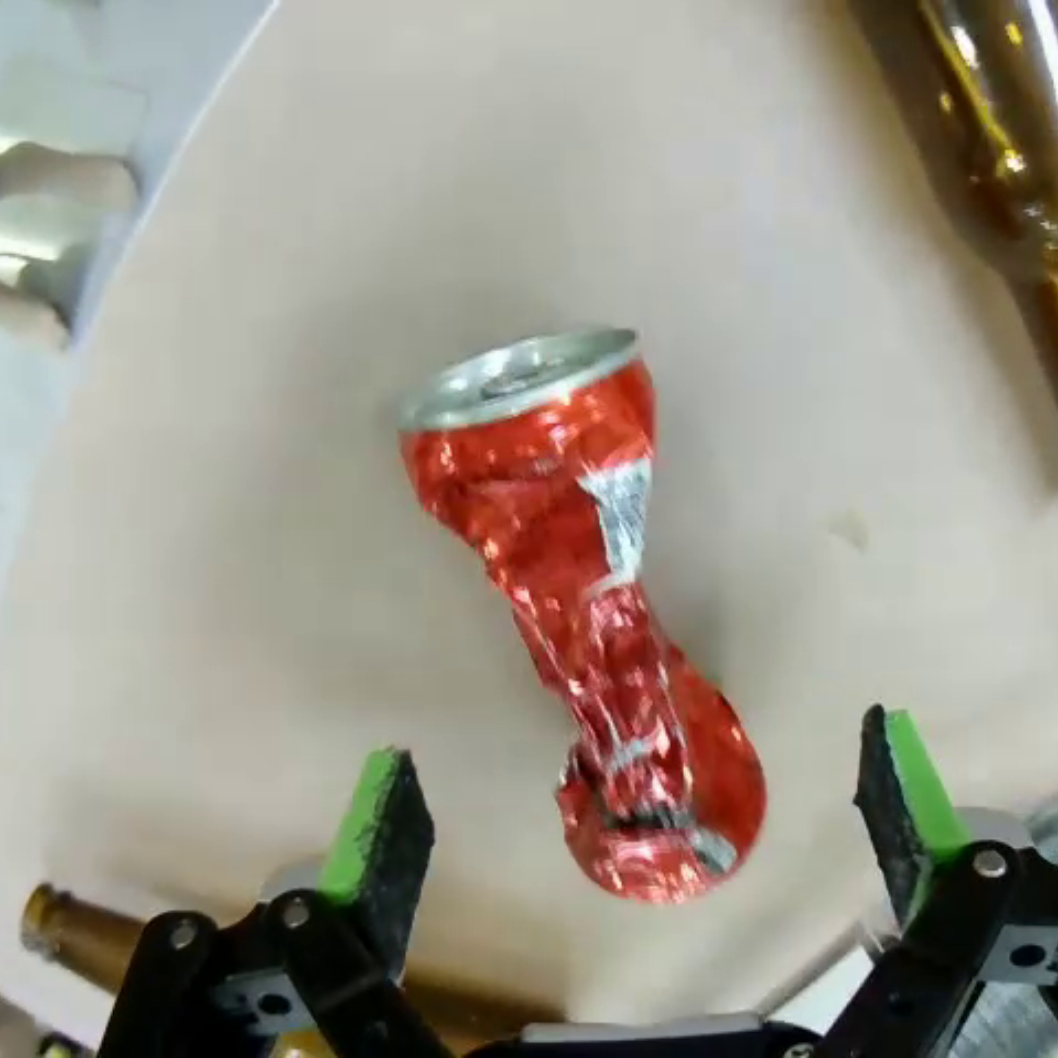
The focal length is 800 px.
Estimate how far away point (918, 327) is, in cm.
18.2
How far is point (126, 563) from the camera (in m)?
0.18
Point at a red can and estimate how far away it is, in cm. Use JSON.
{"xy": [578, 607], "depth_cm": 14.9}
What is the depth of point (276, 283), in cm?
16.6
